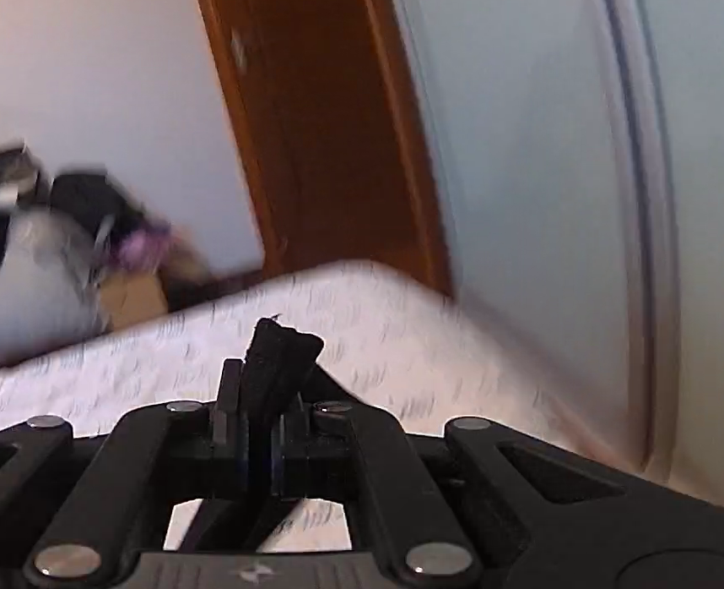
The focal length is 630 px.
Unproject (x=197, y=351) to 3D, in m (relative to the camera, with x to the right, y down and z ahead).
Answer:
(-0.170, 0.060, 0.641)

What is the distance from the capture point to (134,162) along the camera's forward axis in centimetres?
237.5

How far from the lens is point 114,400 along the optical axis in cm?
57.7

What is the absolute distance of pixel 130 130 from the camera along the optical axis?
91.96 inches

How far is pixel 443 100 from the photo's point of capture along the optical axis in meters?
1.354

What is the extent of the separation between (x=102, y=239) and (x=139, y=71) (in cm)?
72.1

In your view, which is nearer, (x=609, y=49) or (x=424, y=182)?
(x=609, y=49)

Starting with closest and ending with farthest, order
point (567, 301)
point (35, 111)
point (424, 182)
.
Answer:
point (567, 301)
point (424, 182)
point (35, 111)

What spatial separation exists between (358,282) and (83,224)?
5.648ft

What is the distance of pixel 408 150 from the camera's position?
1.539 metres

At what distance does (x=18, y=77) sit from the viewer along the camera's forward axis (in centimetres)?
212.7

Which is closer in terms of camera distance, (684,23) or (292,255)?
(684,23)

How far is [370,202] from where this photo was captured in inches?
105.12

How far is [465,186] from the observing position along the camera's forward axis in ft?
4.547

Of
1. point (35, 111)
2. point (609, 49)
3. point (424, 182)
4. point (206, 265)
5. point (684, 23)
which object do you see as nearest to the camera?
point (684, 23)

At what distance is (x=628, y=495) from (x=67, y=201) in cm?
240.0

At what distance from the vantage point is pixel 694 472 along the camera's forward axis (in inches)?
32.08

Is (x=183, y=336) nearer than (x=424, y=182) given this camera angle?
Yes

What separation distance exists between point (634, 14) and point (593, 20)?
0.257ft

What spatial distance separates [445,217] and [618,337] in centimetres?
70.5

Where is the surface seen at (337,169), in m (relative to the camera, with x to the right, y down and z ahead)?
(-0.099, -0.517, 2.595)

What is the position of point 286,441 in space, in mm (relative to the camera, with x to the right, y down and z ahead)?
(-12, 24, 99)

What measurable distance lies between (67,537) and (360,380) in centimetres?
45.7
